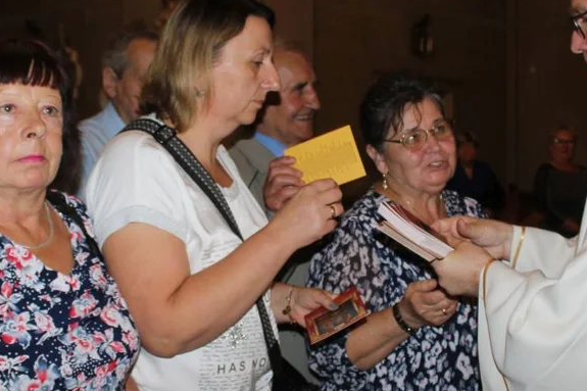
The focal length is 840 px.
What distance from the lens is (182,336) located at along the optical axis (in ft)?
6.67

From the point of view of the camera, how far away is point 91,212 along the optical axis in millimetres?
2230

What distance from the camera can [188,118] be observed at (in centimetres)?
234

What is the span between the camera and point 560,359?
196cm

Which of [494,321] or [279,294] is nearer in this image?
[494,321]

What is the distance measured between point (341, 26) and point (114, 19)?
2969 millimetres

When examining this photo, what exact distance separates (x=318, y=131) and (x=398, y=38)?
2.55 metres

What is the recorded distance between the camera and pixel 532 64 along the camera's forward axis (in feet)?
45.0

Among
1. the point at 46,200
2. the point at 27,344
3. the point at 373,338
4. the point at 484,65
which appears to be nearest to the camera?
the point at 27,344

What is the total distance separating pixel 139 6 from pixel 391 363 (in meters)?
8.09

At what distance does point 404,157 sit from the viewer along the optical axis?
118 inches

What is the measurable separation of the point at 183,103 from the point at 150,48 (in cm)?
228

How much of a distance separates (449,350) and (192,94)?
123cm

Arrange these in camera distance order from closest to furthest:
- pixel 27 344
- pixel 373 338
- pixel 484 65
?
pixel 27 344 < pixel 373 338 < pixel 484 65

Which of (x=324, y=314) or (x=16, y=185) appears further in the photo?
(x=324, y=314)

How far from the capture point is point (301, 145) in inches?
98.2

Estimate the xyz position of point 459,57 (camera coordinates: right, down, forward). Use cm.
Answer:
(256, -212, 1294)

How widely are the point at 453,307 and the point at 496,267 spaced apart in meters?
0.41

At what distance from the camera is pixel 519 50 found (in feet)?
45.5

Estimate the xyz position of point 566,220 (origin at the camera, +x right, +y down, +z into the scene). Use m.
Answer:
(2.25, 0.20, 6.99)

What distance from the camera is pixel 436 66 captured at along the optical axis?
41.1 ft

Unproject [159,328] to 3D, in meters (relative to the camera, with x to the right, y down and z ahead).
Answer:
(-0.32, 0.32, 2.03)
